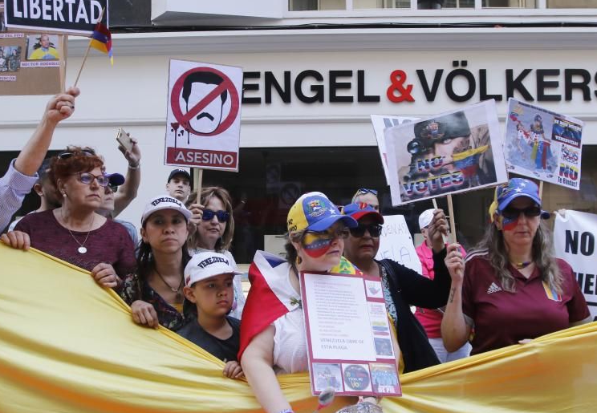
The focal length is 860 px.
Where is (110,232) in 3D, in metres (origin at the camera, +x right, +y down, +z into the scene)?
(-0.95, 0.13, 4.34)

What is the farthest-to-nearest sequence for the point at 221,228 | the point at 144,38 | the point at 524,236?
the point at 144,38 > the point at 221,228 > the point at 524,236

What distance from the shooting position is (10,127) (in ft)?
35.8

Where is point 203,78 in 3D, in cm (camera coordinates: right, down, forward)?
(-65, -87, 588)

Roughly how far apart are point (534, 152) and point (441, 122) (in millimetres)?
1342

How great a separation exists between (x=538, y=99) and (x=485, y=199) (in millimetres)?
1625

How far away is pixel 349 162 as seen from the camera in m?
10.9

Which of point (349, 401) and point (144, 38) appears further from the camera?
point (144, 38)

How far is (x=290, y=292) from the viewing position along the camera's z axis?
11.3ft

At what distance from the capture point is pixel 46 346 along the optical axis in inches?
136

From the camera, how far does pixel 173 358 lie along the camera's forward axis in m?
3.53

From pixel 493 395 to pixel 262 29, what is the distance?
8063mm

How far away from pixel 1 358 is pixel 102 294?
50 cm

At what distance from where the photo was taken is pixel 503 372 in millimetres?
3547

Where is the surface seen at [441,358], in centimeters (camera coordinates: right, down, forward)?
(78, 82, 468)

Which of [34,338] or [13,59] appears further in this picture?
[13,59]

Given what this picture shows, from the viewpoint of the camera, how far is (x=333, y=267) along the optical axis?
348 cm

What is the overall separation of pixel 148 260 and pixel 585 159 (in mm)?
8161

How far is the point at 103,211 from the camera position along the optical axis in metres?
5.02

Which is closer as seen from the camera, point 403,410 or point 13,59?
point 403,410

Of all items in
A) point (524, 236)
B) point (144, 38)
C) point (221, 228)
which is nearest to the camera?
point (524, 236)

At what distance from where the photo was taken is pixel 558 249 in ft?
18.5

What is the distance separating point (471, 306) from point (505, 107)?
711 centimetres
